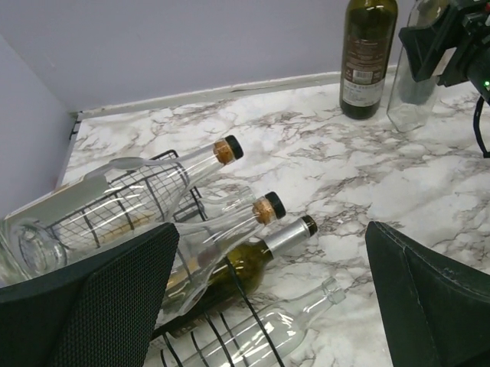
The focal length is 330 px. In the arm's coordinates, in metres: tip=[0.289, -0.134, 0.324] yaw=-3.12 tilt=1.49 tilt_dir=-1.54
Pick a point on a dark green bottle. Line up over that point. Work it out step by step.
Dark green bottle: at (251, 256)
Going straight down, the gripper lands at: (296, 349)
Offset right in the picture ≈ -0.050 m
Offset up in the picture ≈ 0.094 m
Picture right, in the arm's axes = (cos(yaw), sin(yaw)) = (cos(-3.12), sin(-3.12)) = (-1.000, -0.022)
Picture up, in the arm's axes = (-sin(yaw), cos(yaw)) = (0.022, -1.000)
Move = offset right × picture right + offset up × picture up = -0.050 × (-1.000, -0.022) + 0.094 × (0.022, -1.000) = (0.052, -0.093) m
New position = tip + move = (0.289, -0.134) + (0.052, -0.093) = (0.341, -0.227) m
Length of the move = √(0.052² + (-0.093)²) = 0.107 m
Already lined up (within 0.02 m)? 0.107 ≥ 0.02, so no
